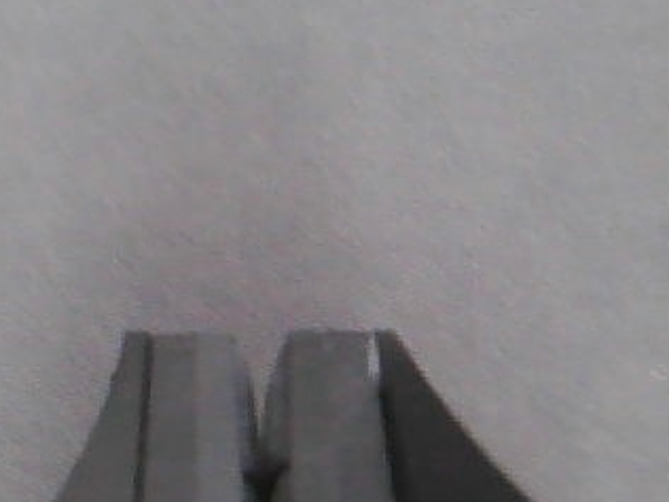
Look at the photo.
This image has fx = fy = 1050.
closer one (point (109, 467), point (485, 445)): Point (109, 467).
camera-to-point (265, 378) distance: 30.1 cm.
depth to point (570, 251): 33.0 cm.
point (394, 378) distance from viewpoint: 10.5 cm.
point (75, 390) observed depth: 30.5 cm.
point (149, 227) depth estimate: 32.8 cm.
